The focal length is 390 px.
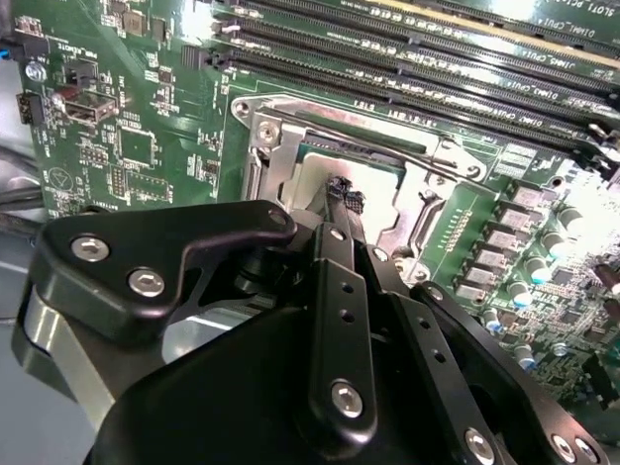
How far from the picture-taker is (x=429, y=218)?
6.43 inches

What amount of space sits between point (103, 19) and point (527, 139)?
6.40 inches

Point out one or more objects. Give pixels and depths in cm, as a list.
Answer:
- cpu (322, 171): 15.6 cm
- green motherboard (120, 141): 17.1 cm

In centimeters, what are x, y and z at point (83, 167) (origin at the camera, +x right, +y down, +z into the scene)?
(-10.6, -3.0, 18.1)

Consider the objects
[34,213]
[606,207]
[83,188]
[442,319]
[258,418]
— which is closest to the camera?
[258,418]

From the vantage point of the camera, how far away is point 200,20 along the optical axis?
0.448 ft

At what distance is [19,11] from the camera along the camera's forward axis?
0.146 meters

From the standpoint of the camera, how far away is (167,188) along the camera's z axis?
0.593 ft

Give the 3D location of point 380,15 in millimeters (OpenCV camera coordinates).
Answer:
(23, -71, 127)

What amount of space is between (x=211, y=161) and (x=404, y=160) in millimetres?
81

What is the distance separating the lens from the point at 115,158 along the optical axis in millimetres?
176

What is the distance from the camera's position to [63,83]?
160 millimetres

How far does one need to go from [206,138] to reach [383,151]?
0.241ft

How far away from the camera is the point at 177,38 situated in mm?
143

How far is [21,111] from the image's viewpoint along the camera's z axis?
0.533 feet

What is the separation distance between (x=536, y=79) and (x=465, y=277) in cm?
8.5

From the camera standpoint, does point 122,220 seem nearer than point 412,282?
Yes
